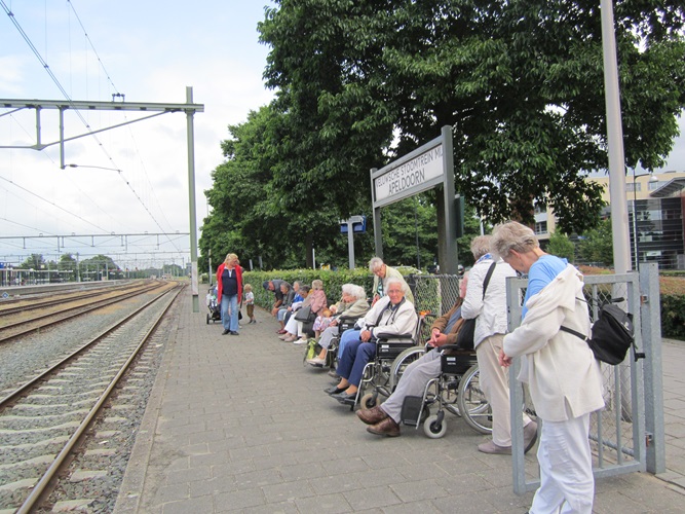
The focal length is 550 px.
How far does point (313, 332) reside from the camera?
10672mm

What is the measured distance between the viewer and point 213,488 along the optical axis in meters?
3.76

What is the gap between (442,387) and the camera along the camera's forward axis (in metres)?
4.85

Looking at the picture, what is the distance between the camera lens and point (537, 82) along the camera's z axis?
10352 mm

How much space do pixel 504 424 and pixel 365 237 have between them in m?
29.6

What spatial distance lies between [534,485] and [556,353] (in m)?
1.19

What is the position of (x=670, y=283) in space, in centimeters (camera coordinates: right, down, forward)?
(645, 52, 1088)

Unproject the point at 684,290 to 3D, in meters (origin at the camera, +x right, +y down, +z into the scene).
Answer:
(6.17, 0.60, 9.96)

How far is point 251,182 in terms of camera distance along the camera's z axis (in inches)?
1216

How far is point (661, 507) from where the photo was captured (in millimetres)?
3180

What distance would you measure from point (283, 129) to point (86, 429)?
949 centimetres

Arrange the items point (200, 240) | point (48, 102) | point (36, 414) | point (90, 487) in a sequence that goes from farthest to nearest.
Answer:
1. point (200, 240)
2. point (48, 102)
3. point (36, 414)
4. point (90, 487)

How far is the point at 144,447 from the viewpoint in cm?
474

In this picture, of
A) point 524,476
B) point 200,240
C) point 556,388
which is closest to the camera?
point 556,388

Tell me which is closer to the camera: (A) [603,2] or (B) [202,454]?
(B) [202,454]

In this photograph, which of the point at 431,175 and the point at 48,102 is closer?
the point at 431,175

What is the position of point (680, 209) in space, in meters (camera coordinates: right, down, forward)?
(39.75, -5.62, 65.00)

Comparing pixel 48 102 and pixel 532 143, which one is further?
pixel 48 102

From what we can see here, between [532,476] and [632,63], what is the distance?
943 cm

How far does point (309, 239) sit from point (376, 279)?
2017 cm

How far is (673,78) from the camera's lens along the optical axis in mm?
10711

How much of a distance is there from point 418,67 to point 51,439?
27.2ft

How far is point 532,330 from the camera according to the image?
2691 mm
